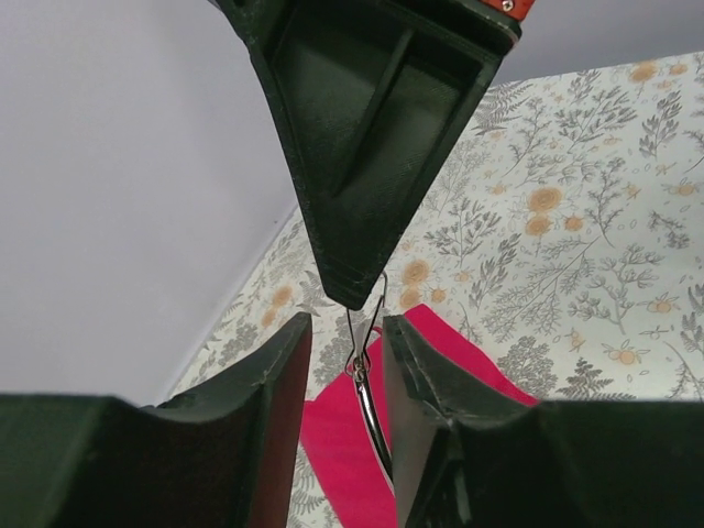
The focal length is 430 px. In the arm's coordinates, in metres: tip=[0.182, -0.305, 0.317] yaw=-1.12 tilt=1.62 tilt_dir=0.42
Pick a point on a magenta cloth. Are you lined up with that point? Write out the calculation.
Magenta cloth: at (333, 433)
Going straight down, the gripper lands at: (539, 515)
Offset right in the picture ~ -0.186 m
Offset up in the picture ~ 0.099 m
Picture right, in the arm's axes = (cos(yaw), sin(yaw)) = (cos(-1.12), sin(-1.12)) = (0.436, -0.900)
Picture up, in the arm's axes = (-sin(yaw), cos(yaw)) = (0.900, 0.436)
Move = offset right * picture right + offset up * picture up = -0.186 * (0.436, -0.900) + 0.099 * (0.900, 0.436) = (0.008, 0.211) m
New position = tip + move = (0.182, -0.305) + (0.008, 0.211) = (0.190, -0.094) m
Distance to move = sqrt(0.008**2 + 0.211**2) = 0.211 m
Lined up (within 0.02 m)? 0.211 >= 0.02, so no
